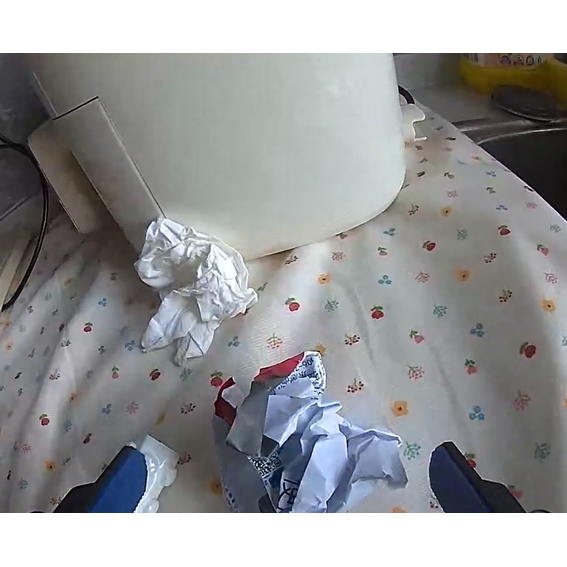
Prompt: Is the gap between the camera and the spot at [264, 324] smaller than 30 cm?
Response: yes

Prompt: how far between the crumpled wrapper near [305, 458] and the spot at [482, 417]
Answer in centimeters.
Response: 8.5 cm

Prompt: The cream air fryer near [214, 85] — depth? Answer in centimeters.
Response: 14.6 cm

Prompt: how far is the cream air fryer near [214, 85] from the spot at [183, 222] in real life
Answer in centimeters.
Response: 7.9 cm

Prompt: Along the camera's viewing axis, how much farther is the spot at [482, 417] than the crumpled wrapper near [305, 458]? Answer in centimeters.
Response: 3.0 cm

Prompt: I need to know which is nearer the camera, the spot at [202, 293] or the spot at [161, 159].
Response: the spot at [161, 159]

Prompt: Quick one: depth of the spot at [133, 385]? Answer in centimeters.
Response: 19.3 cm

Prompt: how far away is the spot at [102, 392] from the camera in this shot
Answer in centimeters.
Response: 19.5 cm

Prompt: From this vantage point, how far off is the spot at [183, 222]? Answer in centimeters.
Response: 19.7 cm

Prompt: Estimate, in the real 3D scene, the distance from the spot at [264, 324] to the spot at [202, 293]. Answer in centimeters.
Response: 3.7 cm

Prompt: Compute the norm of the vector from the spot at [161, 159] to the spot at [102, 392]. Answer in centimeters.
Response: 13.9 cm

